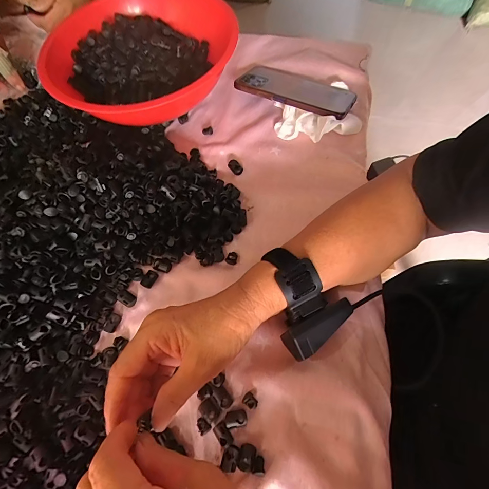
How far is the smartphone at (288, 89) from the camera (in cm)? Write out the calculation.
Edge pixels: (241, 75), (351, 108)
True size across the view ≈ 16.5 cm
Apparent size = √((351 − 241)² + (108 − 75)²) = 115 px
Focal length ≈ 300 px
Depth = focal length × true size / apparent size = 300 × 16.5 / 115 = 43.0 cm
